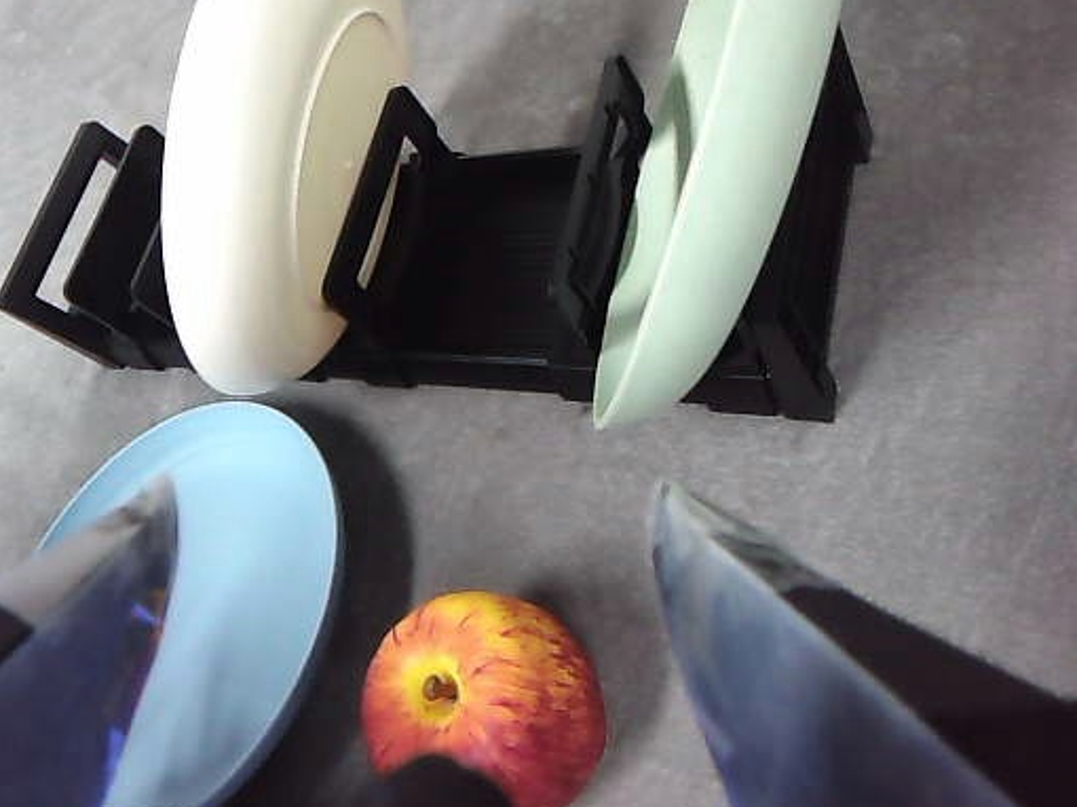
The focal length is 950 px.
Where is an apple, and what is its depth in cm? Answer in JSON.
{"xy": [486, 700], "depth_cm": 27.8}
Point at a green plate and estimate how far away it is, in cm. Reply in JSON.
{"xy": [721, 117], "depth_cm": 20.5}
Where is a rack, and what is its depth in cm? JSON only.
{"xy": [465, 277], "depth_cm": 44.0}
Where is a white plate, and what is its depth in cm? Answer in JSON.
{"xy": [279, 140], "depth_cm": 30.9}
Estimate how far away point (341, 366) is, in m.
0.441
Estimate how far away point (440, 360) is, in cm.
40.2
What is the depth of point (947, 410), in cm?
30.8
